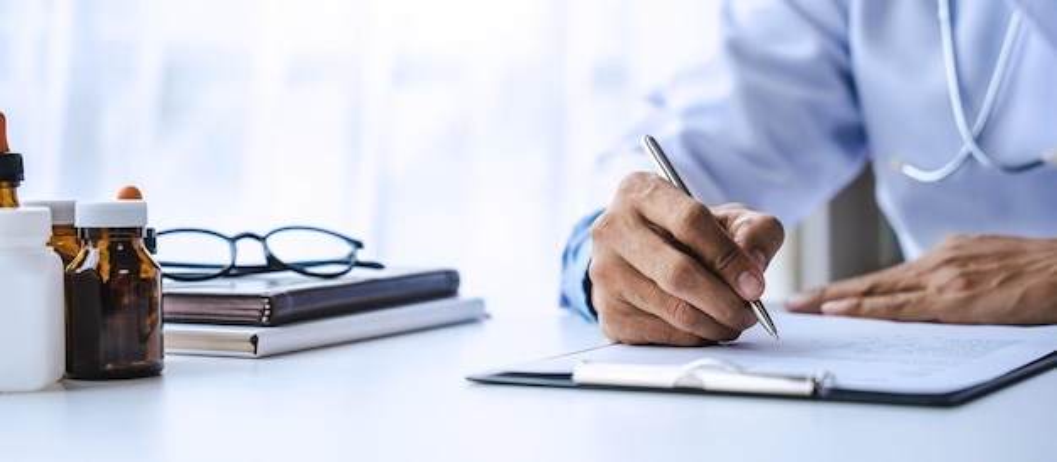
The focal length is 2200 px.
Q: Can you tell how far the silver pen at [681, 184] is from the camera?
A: 1108 mm
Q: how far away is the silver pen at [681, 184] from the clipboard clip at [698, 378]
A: 210 mm
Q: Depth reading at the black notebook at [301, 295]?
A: 1091 mm
